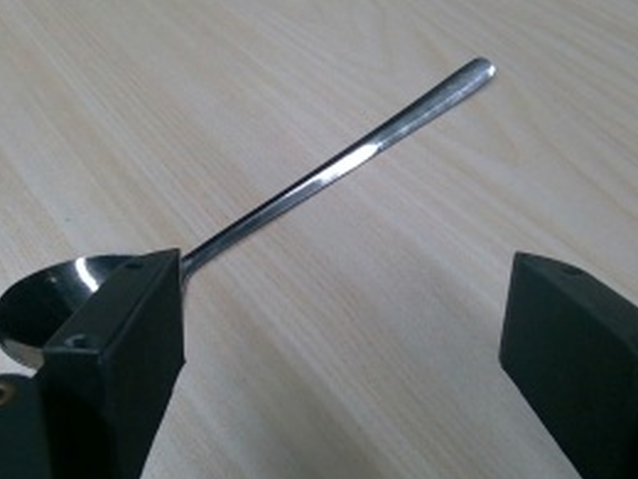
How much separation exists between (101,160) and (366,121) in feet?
0.30

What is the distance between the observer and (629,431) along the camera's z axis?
71 mm

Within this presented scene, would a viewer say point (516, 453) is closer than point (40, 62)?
Yes

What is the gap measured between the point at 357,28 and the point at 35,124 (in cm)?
12.6

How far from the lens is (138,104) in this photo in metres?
0.19

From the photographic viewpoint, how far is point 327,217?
172mm

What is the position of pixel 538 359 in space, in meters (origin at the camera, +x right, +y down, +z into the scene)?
(0.037, 0.020, 0.091)

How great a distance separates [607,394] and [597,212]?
0.12 m

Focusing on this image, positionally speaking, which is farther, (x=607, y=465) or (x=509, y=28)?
(x=509, y=28)

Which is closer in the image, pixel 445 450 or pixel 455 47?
pixel 445 450

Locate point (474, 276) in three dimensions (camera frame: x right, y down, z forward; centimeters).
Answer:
(4.7, 1.1, 16.5)

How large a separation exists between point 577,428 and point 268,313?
92 mm

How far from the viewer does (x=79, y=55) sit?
0.20 meters

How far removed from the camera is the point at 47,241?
164mm

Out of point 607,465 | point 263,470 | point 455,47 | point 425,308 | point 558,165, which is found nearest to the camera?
point 607,465

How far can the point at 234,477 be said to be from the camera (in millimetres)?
135

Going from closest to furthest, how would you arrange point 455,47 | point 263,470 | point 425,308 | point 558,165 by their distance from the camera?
point 263,470
point 425,308
point 558,165
point 455,47

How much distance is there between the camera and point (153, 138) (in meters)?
0.18

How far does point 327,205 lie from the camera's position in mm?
174

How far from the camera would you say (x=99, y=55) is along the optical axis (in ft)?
0.66

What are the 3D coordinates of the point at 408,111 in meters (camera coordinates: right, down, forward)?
(0.032, -0.046, 0.193)

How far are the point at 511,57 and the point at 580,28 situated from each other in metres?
0.03

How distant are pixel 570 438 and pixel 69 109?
183 mm
